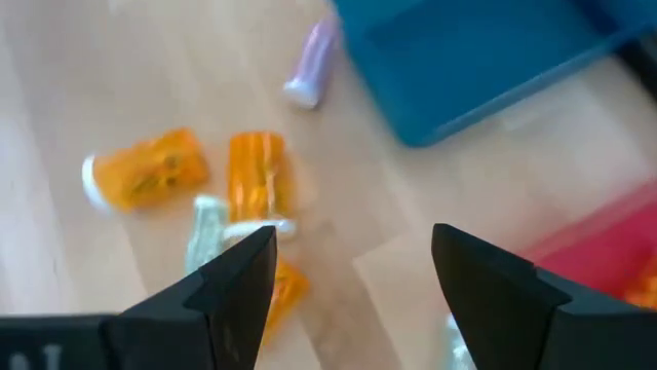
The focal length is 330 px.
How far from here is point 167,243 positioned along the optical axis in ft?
0.794

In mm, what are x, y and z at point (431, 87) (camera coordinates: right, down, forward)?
(79, -74, 252)

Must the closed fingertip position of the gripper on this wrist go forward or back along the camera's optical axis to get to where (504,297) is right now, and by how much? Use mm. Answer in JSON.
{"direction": "back", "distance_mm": 39}

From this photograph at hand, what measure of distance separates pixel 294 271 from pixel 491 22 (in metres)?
0.245

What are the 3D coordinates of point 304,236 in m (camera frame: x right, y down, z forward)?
(-0.018, 0.037, 0.234)

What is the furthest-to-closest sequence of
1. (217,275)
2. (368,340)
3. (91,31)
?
(91,31) > (368,340) > (217,275)

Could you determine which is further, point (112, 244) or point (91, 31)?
point (91, 31)

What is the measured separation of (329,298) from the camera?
0.729ft

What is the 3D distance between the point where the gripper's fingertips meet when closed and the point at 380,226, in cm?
12.5

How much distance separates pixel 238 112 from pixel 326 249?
13.0 cm

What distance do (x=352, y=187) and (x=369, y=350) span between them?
10.9 cm

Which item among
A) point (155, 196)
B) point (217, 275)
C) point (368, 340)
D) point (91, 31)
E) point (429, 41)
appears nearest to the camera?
point (217, 275)

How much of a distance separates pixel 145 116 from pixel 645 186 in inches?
14.77

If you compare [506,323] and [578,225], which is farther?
[578,225]

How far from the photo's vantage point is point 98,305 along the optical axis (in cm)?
23.5

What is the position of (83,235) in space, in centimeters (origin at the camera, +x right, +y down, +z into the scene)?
(-18.8, 4.0, 24.9)

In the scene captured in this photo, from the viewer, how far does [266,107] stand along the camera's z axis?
10.36 inches

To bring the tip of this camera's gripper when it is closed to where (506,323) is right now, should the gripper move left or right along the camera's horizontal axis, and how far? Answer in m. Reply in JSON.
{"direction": "right", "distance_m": 0.027}

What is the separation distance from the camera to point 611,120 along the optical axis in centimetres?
23.5

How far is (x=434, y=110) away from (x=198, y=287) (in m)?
0.224

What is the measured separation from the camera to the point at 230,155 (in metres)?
0.227

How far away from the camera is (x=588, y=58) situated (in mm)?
237

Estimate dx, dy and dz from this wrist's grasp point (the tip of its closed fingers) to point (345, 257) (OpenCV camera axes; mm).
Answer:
(1, 32, 119)

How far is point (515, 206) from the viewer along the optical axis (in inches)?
8.91

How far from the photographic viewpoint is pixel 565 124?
0.779 ft

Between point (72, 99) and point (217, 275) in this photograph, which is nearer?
point (217, 275)

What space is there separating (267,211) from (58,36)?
0.274m
